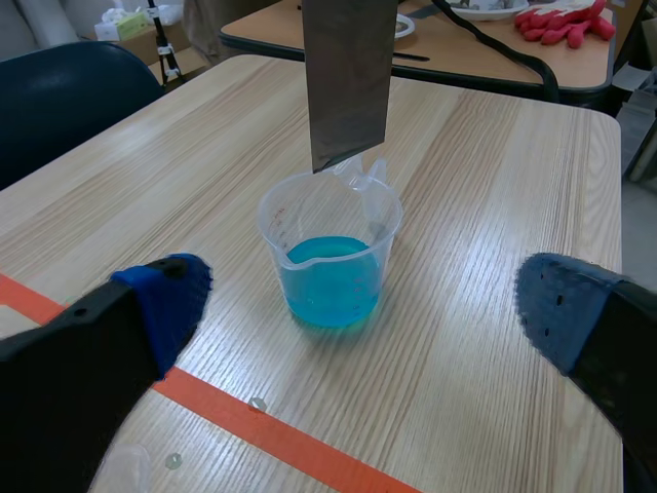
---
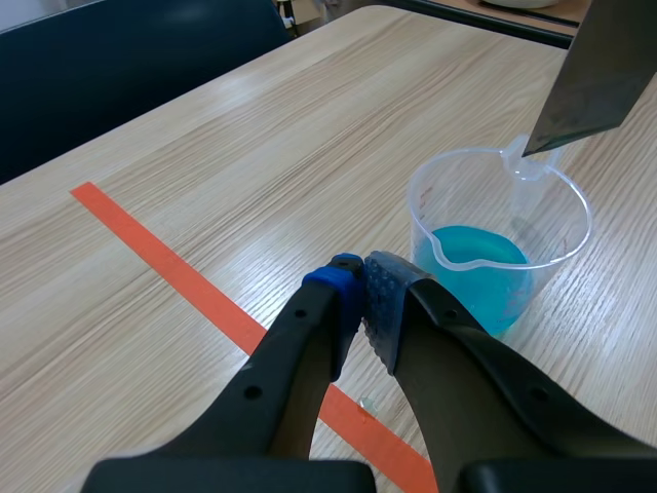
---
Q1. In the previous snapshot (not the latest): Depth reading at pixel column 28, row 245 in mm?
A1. 378

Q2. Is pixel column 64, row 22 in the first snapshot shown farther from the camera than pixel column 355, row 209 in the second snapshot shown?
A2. Yes.

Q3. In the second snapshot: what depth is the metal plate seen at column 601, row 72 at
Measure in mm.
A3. 126

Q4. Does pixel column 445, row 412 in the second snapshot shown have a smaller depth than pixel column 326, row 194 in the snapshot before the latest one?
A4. Yes.

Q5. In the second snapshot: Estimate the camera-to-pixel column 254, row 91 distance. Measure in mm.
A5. 479

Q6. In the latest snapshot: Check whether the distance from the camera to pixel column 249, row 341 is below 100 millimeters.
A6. No.

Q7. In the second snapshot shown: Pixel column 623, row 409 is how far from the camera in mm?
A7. 222

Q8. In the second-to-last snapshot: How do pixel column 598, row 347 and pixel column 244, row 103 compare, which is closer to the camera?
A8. pixel column 598, row 347

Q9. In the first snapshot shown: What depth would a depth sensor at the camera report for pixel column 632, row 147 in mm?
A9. 1676

